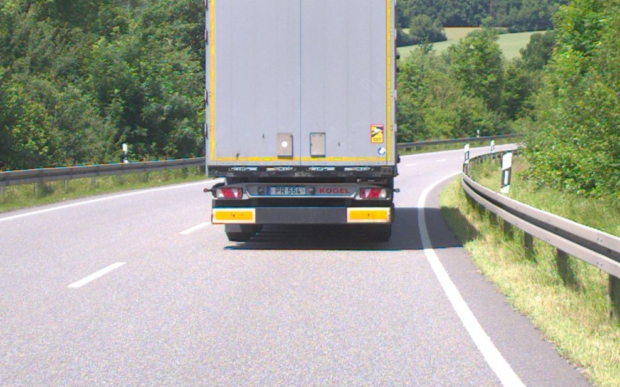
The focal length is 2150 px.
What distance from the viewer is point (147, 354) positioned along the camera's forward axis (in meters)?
15.0

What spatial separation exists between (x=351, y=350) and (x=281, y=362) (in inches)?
35.9

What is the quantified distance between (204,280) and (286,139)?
5.32 metres

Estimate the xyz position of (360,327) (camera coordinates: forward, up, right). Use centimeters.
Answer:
(1708, -106, 40)

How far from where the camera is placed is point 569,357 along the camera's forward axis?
1488cm

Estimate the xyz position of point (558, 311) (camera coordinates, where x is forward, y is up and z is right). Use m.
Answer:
(17.75, -0.97, 2.05)

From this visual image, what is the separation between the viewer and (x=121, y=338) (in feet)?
53.1

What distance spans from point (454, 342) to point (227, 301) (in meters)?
4.25

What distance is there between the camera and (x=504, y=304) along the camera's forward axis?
63.2ft

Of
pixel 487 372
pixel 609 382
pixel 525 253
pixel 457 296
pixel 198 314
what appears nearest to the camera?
pixel 609 382

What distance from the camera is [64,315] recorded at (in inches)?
713

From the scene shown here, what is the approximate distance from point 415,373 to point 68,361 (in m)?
2.37

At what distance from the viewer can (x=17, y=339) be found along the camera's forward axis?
1605 cm

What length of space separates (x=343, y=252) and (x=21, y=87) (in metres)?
33.1

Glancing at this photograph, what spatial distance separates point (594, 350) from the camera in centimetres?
1462

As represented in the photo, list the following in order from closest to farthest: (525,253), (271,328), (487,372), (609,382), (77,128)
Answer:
(609,382), (487,372), (271,328), (525,253), (77,128)

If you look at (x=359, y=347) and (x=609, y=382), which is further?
(x=359, y=347)

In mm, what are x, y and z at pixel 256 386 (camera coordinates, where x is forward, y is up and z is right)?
(13214, -1175, -327)

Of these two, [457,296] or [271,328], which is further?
[457,296]

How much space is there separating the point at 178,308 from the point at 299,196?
882 centimetres

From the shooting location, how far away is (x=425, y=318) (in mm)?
18024

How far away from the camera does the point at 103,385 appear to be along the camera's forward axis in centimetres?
1317

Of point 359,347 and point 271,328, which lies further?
point 271,328
